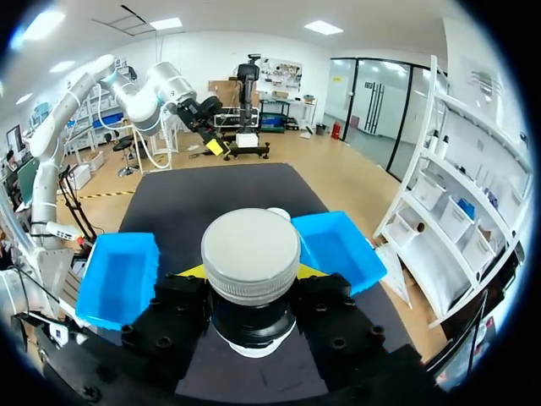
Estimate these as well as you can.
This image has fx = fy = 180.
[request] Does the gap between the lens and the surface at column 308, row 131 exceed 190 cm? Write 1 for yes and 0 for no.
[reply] 1
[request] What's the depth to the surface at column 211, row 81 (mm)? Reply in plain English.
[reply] The surface at column 211, row 81 lies at roughly 3267 mm from the camera.
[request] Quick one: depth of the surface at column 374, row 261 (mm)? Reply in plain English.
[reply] Relative to the camera, the surface at column 374, row 261 sits at a depth of 342 mm.
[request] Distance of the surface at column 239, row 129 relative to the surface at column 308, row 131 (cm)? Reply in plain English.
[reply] The 3D distance between the surface at column 308, row 131 and the surface at column 239, row 129 comes to 213.9 cm.
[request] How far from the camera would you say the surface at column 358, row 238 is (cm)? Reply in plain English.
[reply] In this image, the depth of the surface at column 358, row 238 is roughly 40.3 cm.
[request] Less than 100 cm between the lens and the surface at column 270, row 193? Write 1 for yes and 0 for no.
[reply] 1
